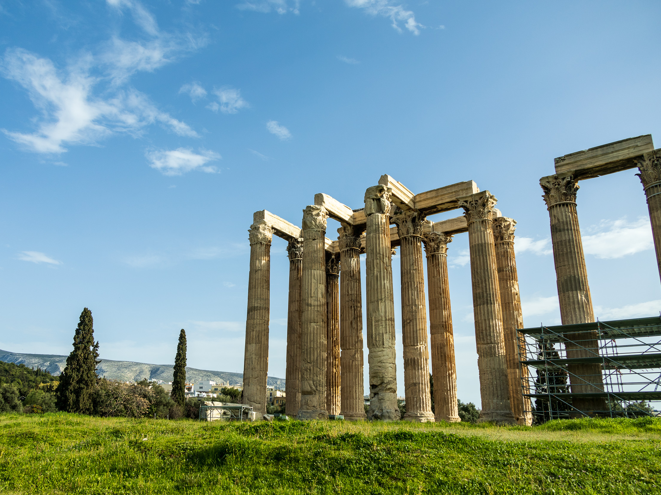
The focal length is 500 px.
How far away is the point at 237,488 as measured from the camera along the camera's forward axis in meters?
13.2

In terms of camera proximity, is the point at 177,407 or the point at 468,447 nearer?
the point at 468,447

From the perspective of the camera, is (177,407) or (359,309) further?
(177,407)

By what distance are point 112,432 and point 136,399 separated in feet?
154

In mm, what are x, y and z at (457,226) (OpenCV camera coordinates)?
(9234, -1505, 36574)

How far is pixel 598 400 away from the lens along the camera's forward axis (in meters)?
26.4

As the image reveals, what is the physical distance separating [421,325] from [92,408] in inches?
1430

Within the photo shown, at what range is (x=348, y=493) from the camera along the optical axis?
1272cm

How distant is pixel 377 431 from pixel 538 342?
14.9 meters

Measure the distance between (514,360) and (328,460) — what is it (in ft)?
70.5

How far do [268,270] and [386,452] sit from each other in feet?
65.5

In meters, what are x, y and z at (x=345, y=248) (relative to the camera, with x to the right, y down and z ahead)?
(1.01, 0.09, 35.18)

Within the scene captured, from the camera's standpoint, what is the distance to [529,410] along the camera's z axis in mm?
30330

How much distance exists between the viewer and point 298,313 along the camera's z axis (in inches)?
1411

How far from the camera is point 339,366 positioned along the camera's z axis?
36.0m

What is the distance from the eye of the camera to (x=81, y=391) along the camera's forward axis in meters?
46.4

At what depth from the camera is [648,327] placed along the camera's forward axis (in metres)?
26.5

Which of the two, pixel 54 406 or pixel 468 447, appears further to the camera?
pixel 54 406

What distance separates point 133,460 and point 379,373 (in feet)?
44.8

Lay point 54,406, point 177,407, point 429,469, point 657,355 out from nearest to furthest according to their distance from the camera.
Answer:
point 429,469 → point 657,355 → point 54,406 → point 177,407

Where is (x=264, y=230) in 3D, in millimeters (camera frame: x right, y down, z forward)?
(-4461, -1122, 33853)

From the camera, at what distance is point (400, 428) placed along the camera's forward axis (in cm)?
2030

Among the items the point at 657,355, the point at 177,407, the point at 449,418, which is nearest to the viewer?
the point at 657,355
